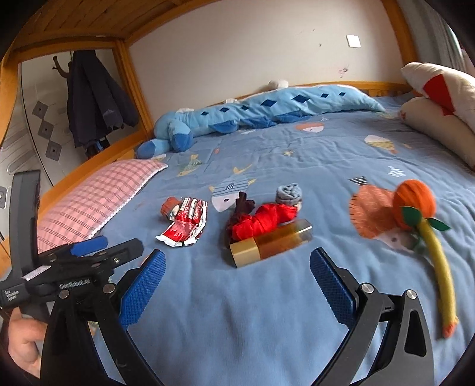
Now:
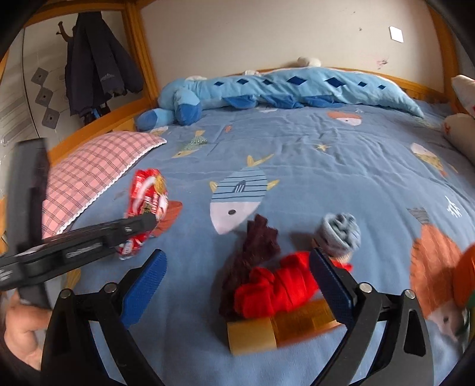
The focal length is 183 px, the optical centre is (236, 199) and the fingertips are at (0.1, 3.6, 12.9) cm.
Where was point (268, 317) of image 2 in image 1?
[252, 238]
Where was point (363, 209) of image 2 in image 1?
[312, 185]
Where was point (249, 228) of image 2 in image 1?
[236, 202]
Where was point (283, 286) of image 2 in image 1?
[257, 220]
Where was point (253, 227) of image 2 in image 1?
[238, 200]
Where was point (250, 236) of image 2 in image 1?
[237, 204]
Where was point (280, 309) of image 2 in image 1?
[257, 232]
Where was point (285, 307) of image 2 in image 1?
[260, 230]
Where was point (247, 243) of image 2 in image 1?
[236, 208]
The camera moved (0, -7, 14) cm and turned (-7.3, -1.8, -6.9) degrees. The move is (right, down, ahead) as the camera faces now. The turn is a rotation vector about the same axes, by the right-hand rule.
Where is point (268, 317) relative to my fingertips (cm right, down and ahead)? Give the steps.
Match in image 1: (252, 238)
Lens distortion: too large to triangulate
Estimated depth ≈ 12.0 cm
Right of the camera ≈ 2.5 cm
Down from the camera ≈ 9.3 cm
Offset = (right, down, depth) − fingertips = (2.5, 9.3, 12.0) − (0.1, 3.6, 12.9) = (2.4, 5.7, -0.9) cm
Would closing now pinch that exact spot? no
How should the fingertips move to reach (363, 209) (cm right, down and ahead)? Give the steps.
Match in image 1: (312, 185)
Lens distortion: too large to triangulate
Estimated depth ≈ 21.3 cm
Right of the camera ≈ 17.9 cm
Down from the camera ≈ 1.5 cm
Offset = (right, down, depth) − fingertips = (17.9, 1.5, 21.3) − (0.1, 3.6, 12.9) = (17.8, -2.1, 8.4) cm
Would closing now pinch that exact spot? no
